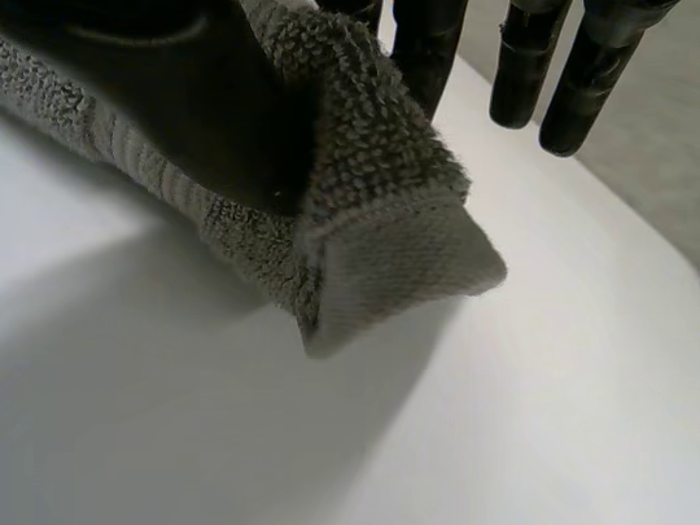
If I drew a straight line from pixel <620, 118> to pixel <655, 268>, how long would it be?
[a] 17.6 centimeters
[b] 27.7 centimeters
[a]

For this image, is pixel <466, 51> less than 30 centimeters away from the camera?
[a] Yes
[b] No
[b]

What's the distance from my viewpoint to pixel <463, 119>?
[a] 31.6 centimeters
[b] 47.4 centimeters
[b]

